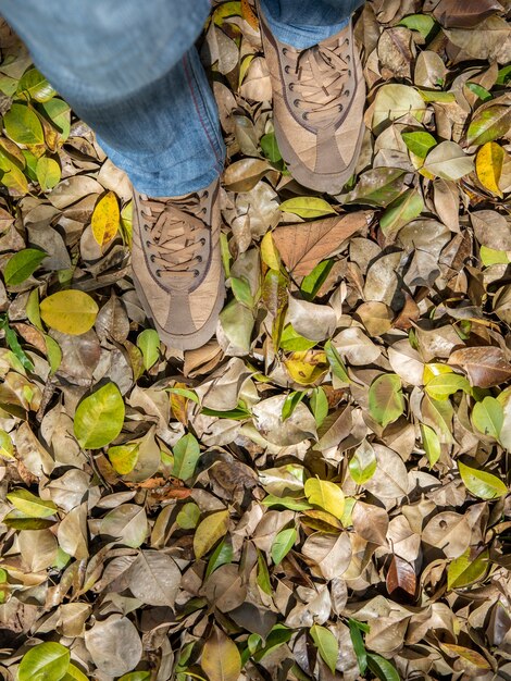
How much is the width of the beige sneaker at 318,107 (centimetres)? Digits only.
Answer:
11
So how far is the beige sneaker at 318,107 from the yellow leaf at 70,311 (centimetres)? Digits only.
Answer:
38
I'm curious how long the green leaf at 99,418 is. [centimetres] Digits only.
Answer:
8
